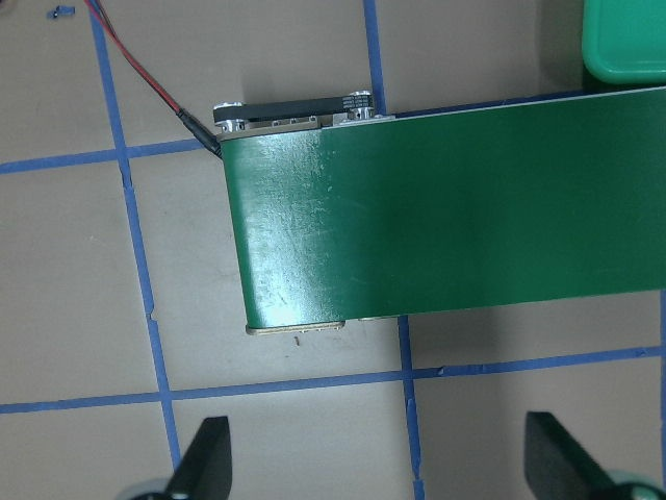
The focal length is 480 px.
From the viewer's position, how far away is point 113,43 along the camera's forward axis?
42.6cm

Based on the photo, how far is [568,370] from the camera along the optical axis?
0.454 meters

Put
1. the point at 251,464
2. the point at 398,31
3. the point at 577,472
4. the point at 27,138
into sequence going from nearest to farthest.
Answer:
the point at 577,472, the point at 398,31, the point at 27,138, the point at 251,464

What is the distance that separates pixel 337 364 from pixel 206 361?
0.128 meters

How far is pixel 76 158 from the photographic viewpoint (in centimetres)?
44.4

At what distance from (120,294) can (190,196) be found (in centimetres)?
11.9

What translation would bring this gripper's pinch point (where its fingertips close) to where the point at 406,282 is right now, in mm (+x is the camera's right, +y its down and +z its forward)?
(42, -34, 213)

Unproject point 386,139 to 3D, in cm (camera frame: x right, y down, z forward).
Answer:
(3.8, -8.4, 35.8)

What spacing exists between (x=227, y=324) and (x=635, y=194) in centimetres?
36.1

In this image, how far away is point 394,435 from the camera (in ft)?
1.554

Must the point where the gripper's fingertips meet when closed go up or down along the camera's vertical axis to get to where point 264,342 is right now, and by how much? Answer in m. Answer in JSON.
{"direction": "down", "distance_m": 0.029}

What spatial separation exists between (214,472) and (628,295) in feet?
1.418

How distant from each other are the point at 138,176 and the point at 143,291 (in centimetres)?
10.8

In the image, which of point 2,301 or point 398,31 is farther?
point 2,301

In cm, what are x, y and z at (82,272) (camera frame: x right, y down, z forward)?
(-24.2, 1.9, 46.1)

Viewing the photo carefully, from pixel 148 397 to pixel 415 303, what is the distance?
0.289 metres

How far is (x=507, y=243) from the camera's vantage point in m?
0.366

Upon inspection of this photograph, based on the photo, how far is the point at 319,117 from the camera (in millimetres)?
385

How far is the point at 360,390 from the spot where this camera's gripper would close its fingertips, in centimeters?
31.7

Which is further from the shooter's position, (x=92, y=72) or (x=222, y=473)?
(x=92, y=72)

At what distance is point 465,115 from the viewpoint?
35.3cm

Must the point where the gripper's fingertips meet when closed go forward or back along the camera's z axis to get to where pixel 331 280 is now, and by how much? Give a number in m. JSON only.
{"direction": "forward", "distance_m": 0.216}

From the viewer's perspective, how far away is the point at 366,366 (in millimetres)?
463

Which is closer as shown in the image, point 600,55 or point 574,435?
point 600,55

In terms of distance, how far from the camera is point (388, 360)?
461mm

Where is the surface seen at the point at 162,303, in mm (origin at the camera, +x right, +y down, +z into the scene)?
(-166, 49, 462)

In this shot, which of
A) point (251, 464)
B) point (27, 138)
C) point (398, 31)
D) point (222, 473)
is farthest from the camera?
point (251, 464)
